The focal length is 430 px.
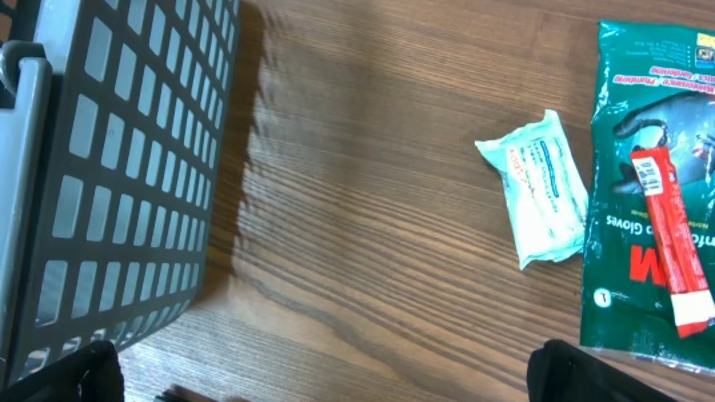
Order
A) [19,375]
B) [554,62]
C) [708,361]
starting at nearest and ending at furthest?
[19,375], [708,361], [554,62]

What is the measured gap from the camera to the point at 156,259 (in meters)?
0.28

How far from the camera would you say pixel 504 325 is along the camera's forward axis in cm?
38.7

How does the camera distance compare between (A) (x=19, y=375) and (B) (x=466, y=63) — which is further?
(B) (x=466, y=63)

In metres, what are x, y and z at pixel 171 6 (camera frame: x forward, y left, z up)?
(0.252, 0.111, 0.116)

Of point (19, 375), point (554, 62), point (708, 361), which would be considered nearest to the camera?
point (19, 375)

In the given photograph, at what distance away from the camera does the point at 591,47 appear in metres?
0.43

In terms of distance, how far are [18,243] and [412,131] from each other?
334mm

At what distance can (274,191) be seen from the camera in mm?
419

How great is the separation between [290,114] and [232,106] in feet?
0.20

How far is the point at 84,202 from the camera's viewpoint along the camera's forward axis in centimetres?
18.8

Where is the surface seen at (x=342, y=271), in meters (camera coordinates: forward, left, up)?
(0.402, 0.015, -0.066)

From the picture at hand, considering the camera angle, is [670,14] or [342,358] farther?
[670,14]

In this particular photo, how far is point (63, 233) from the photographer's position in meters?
0.18

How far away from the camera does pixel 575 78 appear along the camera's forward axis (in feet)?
1.39

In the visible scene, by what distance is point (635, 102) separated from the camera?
38.7cm

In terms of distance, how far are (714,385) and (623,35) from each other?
12.05 inches

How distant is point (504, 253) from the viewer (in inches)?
15.64

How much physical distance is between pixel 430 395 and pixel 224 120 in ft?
1.03

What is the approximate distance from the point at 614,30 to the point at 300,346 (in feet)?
1.32

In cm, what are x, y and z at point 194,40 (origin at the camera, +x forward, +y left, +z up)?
(29.3, 11.3, 11.0)
